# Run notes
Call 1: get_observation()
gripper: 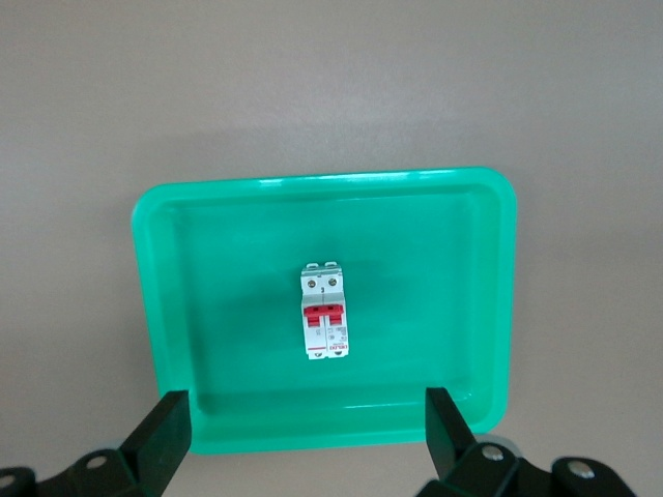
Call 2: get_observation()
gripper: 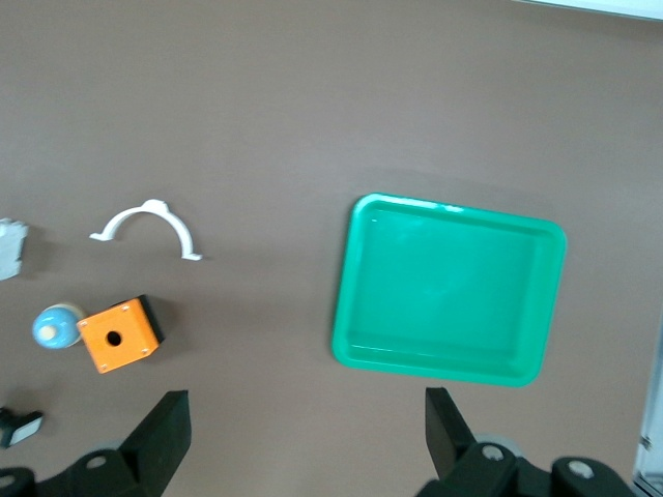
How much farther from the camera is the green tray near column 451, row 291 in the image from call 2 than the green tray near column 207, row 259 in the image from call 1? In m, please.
0.251
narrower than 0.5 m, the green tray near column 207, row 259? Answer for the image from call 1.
Yes.
